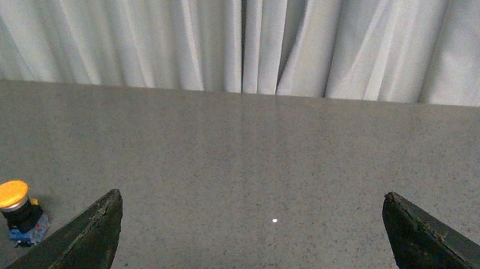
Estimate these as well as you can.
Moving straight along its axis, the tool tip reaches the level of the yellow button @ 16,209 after 16.2 centimetres.
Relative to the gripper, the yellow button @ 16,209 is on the left.
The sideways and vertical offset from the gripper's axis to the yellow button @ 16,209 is 22.8 centimetres left and 16.4 centimetres down.
